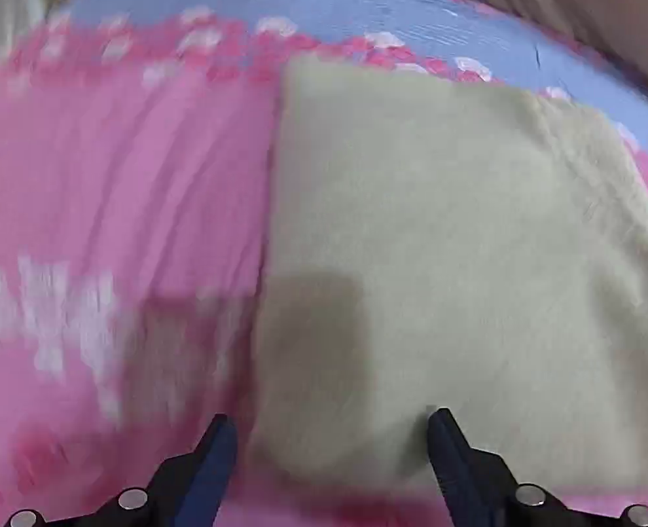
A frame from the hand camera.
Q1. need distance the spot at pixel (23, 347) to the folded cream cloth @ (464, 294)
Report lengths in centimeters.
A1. 19.5 cm.

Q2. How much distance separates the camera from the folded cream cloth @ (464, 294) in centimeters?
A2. 14.7 cm.

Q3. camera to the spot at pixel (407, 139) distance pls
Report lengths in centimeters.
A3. 18.8 cm.

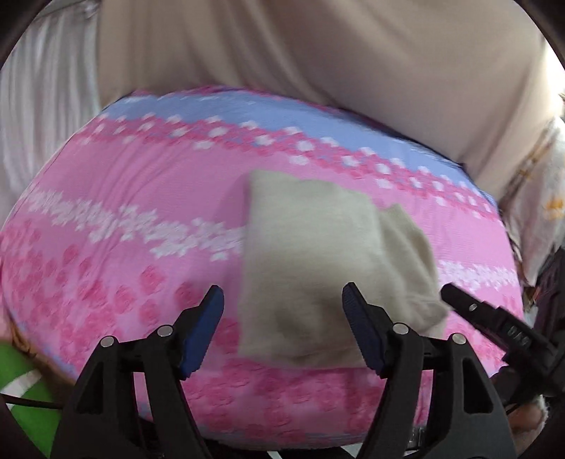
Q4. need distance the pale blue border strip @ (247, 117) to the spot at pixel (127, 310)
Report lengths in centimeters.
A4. 47.9 cm.

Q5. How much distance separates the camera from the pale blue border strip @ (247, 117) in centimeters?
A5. 47.9 cm.

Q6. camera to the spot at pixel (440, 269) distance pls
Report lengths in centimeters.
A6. 32.6 cm.

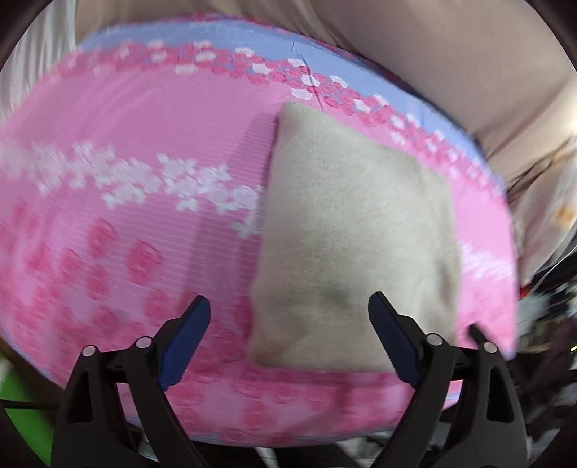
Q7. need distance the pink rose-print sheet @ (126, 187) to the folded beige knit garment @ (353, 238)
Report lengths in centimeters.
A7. 21.8 cm.

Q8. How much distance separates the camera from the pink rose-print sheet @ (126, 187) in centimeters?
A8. 17.8 cm.

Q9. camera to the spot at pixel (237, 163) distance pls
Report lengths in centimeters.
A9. 22.7 cm.

